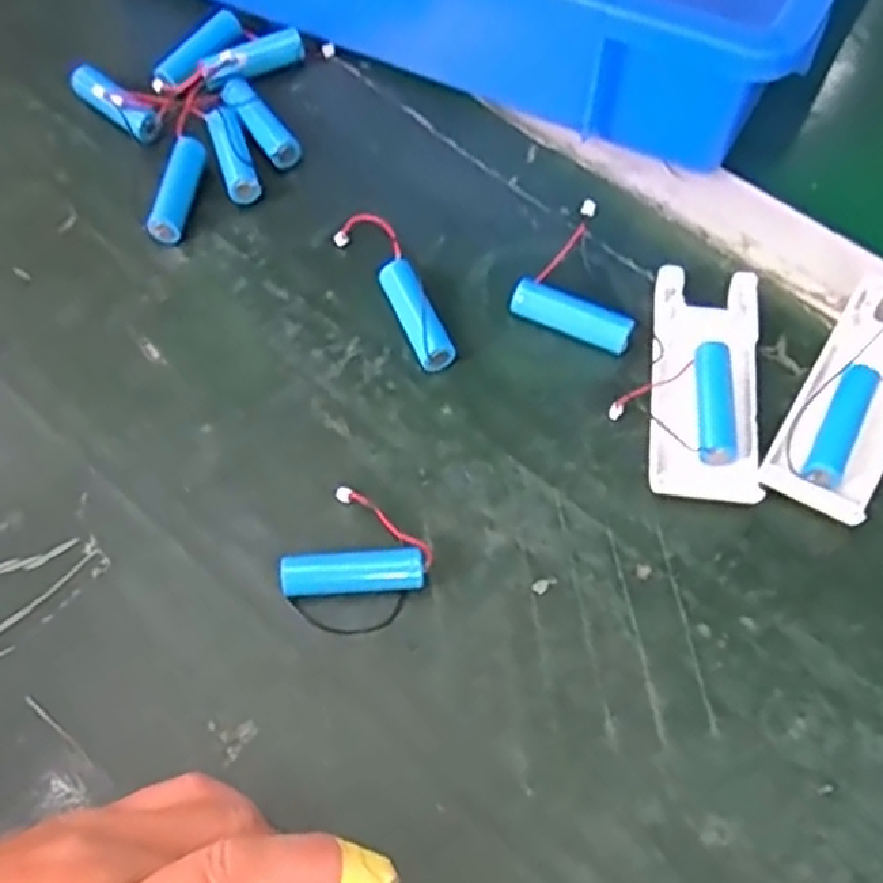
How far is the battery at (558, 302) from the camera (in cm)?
36.7
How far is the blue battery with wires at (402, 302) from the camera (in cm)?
36.4
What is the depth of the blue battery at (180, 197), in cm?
39.2
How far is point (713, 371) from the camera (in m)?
0.342
